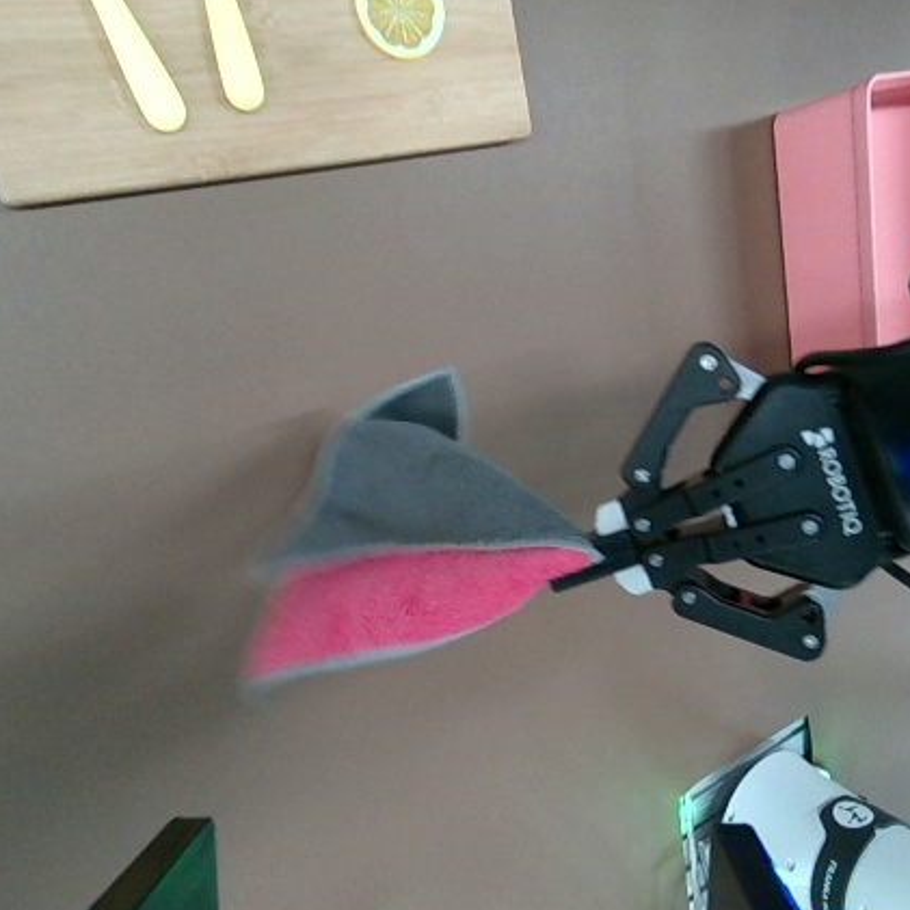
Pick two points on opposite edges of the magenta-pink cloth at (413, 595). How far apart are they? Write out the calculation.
True size ≈ 3.9 cm
Edges: (405, 553), (423, 646)
Apparent size = √((423 − 405)² + (646 − 553)²) = 95 px
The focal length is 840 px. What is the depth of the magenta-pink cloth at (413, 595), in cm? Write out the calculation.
Distance from the camera = focal length × true size / apparent size = 840 × 3.9 / 95 = 34.5 cm
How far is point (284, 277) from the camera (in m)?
0.524
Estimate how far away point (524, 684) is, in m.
0.692
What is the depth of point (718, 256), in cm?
72.7
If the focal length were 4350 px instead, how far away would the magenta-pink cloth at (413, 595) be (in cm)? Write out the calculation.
Distance from the camera = focal length × true size / apparent size = 4350 × 3.9 / 95 = 178.6 cm
